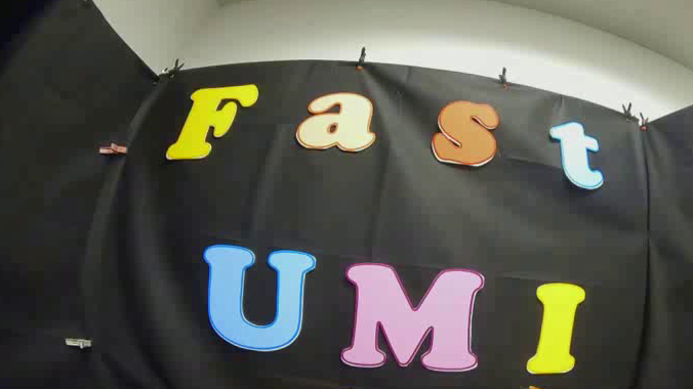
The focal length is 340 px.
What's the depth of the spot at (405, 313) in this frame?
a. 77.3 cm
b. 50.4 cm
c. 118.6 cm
a
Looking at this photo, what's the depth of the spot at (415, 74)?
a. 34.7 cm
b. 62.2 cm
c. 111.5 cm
c
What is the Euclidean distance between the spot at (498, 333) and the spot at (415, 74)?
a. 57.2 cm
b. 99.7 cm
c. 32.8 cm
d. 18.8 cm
b
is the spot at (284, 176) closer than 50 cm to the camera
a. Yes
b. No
b
